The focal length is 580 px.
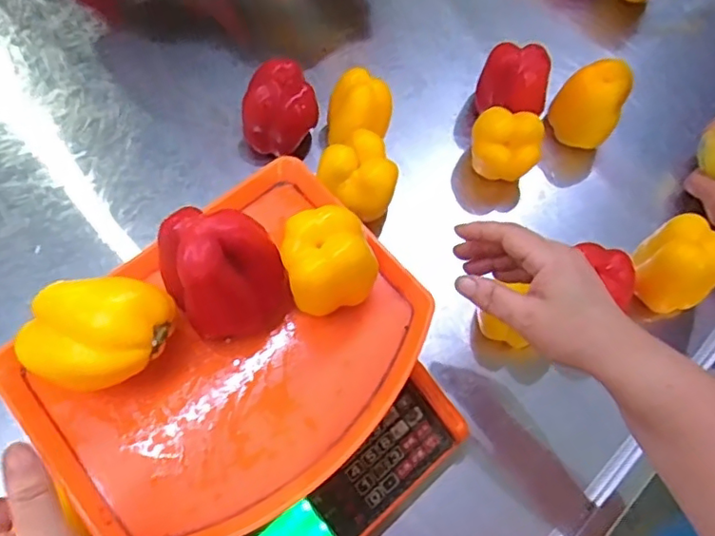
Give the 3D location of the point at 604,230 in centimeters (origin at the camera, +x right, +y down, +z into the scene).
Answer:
(27.5, -4.2, 65.0)

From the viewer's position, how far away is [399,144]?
2.281 ft

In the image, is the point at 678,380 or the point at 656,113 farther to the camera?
the point at 656,113

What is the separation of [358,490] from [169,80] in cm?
52.3

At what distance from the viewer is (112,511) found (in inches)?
15.42

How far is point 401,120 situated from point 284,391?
39.3cm

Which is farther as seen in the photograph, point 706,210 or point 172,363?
point 706,210

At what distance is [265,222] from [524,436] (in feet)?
1.41

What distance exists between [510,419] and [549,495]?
0.10 metres

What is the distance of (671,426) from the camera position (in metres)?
0.37

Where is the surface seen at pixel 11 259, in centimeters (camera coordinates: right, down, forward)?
(-35.7, -0.8, 59.2)

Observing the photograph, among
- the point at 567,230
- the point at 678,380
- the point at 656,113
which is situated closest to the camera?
the point at 678,380

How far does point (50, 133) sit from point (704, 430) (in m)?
0.68

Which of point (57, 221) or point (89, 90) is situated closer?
point (57, 221)

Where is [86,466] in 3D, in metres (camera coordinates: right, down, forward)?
(-0.191, 0.140, 0.405)

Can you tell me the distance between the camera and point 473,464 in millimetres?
708

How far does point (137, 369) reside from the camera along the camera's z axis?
1.278 ft

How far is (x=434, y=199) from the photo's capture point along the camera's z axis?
27.67 inches

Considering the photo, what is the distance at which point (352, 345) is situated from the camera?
0.45m

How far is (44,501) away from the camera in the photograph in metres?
0.30

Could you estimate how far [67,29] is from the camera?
28.61 inches

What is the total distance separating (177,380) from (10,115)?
435 millimetres

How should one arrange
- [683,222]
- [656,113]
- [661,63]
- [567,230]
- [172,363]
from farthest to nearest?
[661,63] → [656,113] → [567,230] → [683,222] → [172,363]
